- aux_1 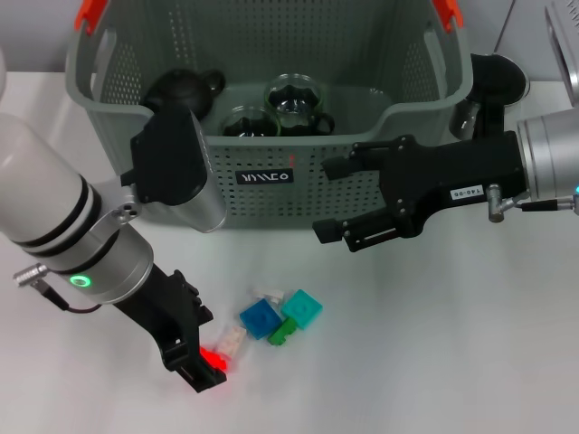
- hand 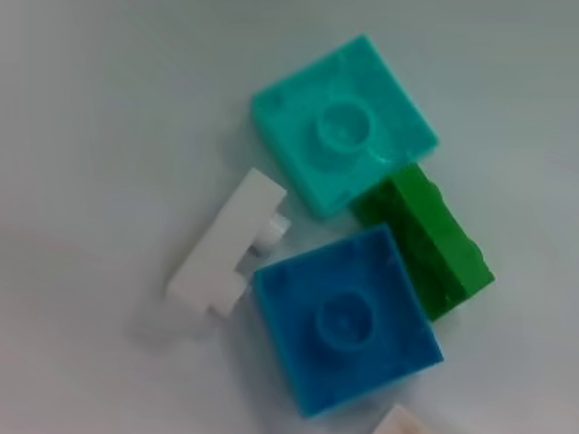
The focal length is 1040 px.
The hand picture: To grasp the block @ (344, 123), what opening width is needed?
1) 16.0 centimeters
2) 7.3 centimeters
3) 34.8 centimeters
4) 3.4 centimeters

4) 3.4 centimeters

